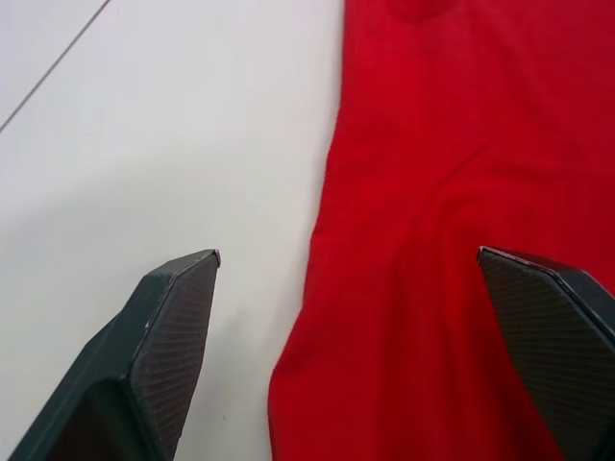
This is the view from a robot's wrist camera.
how much behind the spot at (x=147, y=297) is the spot at (x=321, y=326)
(in centimeters) 4.2 cm
How far is the spot at (x=440, y=302) from where the picture was taken, in centimeters? 11.0 cm
What is the true 3D distance from the spot at (x=147, y=297) to the spot at (x=395, y=205), in centimeters? 9.0 cm
what's the gap in depth from the spot at (x=395, y=205) to the spot at (x=366, y=90)
(in centimeters) 3.1 cm
Is the gap between the camera and the spot at (x=5, y=130) smaller than 40 cm? Yes
Depth reading at the spot at (x=483, y=217), in centimeters? 12.6 cm
